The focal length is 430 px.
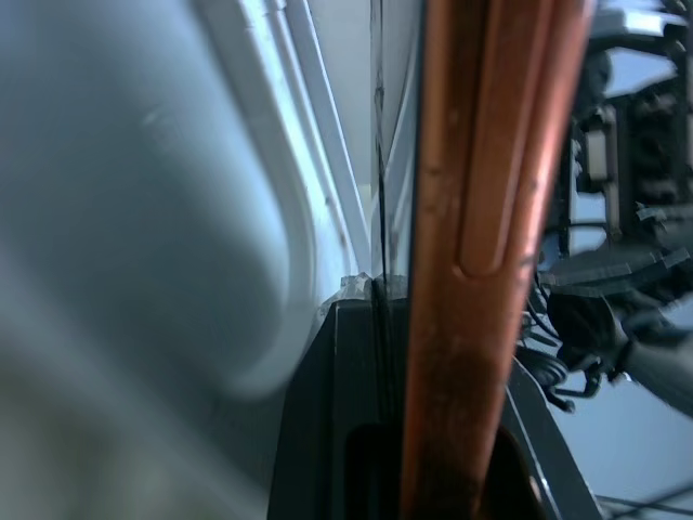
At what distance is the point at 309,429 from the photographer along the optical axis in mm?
60

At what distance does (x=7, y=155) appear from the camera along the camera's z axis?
0.229ft

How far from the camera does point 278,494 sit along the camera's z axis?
0.184 feet

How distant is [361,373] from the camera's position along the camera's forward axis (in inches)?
2.52

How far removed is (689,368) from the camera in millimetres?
307

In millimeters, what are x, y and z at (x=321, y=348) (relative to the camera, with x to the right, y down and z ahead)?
(-4, 14, 71)

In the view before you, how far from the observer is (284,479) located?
0.06 meters

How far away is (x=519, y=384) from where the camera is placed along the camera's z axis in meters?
0.07

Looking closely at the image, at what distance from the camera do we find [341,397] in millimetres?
62

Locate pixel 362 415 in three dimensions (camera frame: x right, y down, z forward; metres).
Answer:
(0.002, 0.022, 0.060)

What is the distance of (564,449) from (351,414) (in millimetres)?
30

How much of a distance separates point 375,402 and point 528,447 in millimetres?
22

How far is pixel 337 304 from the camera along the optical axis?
0.08 meters

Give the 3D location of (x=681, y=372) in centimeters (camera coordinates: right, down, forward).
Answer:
(24.6, 8.1, 30.9)

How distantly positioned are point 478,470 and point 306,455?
0.89 inches
